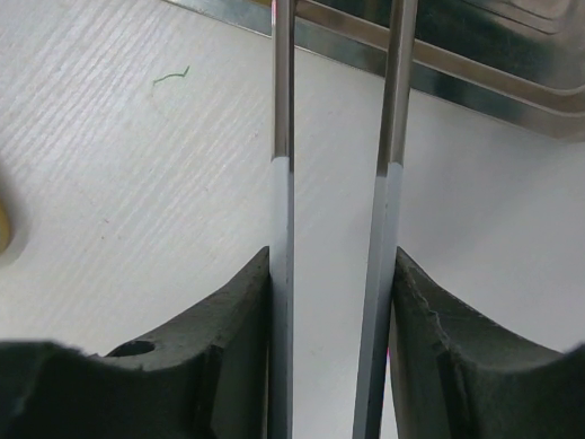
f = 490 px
**Question:** In this image, which is closer: pixel column 543, row 352 or pixel column 327, row 298? Tell me briefly.
**Answer:** Pixel column 543, row 352 sits closer.

**Question:** In this image, which is closer: pixel column 71, row 436 or pixel column 196, row 193? Tell me briefly.
**Answer:** Pixel column 71, row 436 sits closer.

**Question:** In this image, which is closer: pixel column 100, row 11 or pixel column 117, row 268? Tell me briefly.
**Answer:** Pixel column 100, row 11 sits closer.

